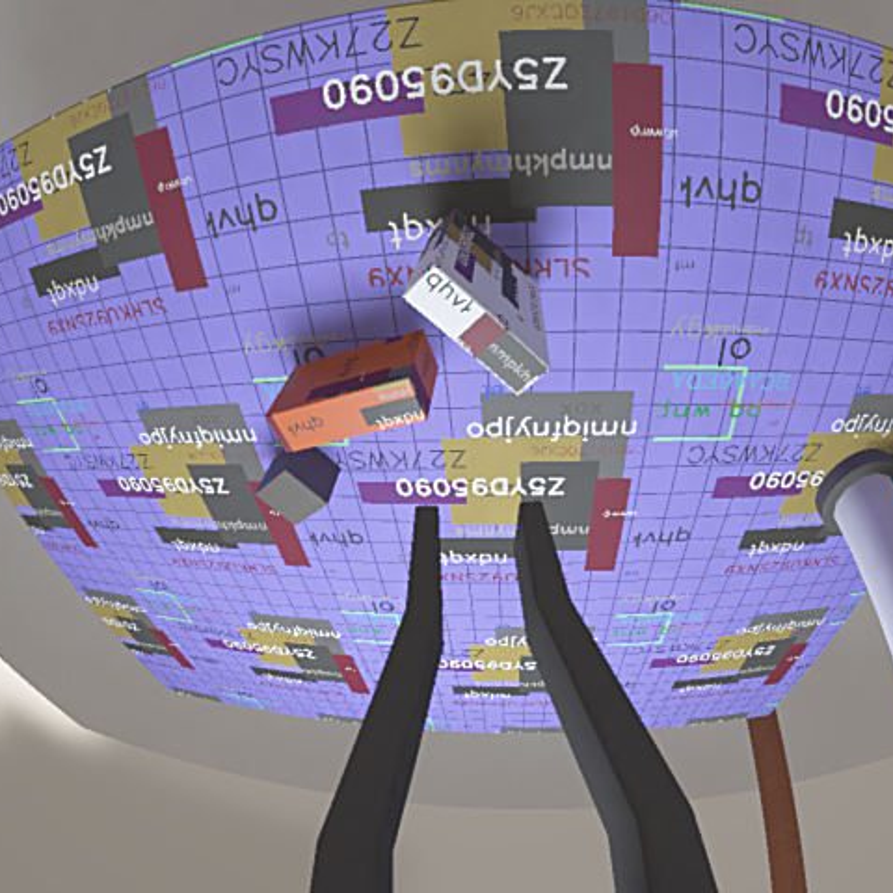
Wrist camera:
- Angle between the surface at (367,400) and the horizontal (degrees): 1 degree
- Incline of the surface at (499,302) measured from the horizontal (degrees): 90 degrees
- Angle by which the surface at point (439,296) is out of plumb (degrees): 90 degrees
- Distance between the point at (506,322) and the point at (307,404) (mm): 144 mm
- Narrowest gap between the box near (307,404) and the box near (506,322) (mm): 54 mm
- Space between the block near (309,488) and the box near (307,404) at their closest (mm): 37 mm
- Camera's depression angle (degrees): 51 degrees
